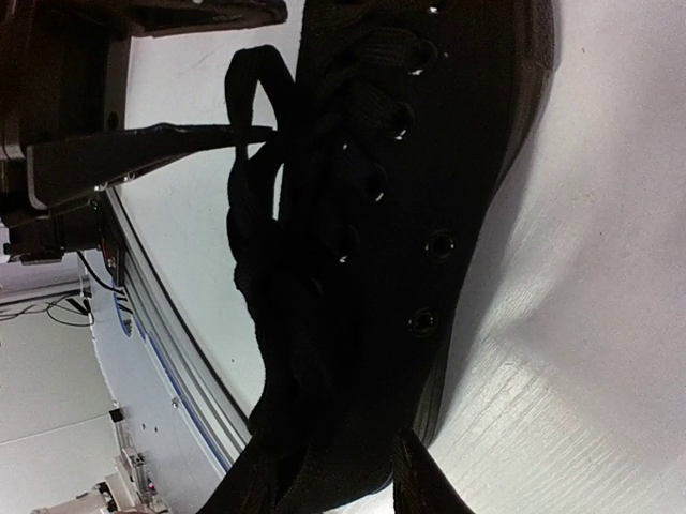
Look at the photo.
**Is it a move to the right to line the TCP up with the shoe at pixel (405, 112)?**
yes

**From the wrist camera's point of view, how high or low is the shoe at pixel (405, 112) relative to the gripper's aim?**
up: 8.2 centimeters

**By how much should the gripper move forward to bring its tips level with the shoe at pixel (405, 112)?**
2.4 centimeters

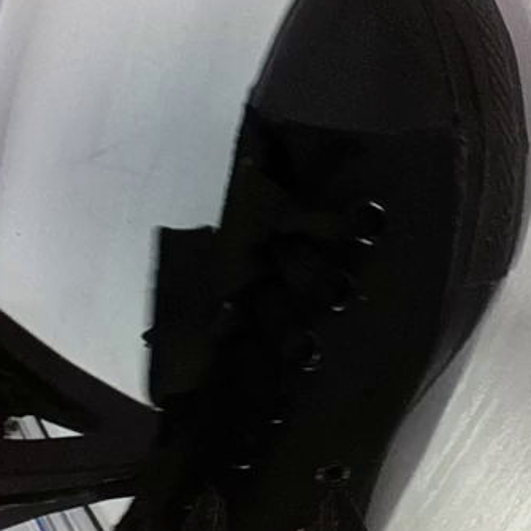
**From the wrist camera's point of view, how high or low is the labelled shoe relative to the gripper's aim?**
up: 1.7 centimeters

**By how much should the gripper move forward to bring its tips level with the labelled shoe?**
4.1 centimeters

